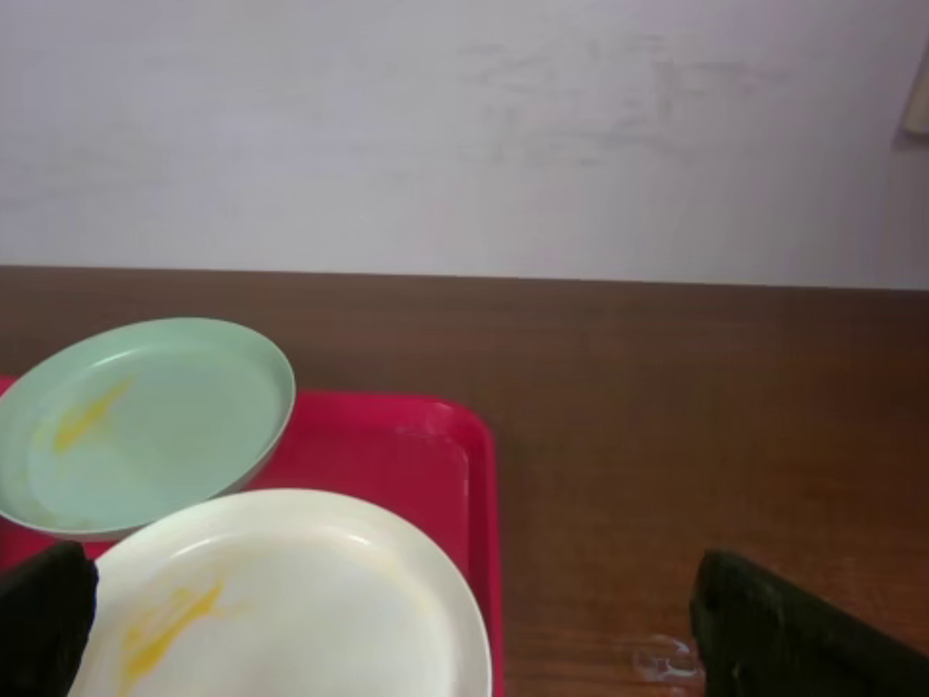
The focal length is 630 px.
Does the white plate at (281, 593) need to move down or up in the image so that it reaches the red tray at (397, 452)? up
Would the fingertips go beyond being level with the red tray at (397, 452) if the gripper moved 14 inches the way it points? yes
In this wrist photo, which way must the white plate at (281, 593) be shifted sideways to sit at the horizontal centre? right
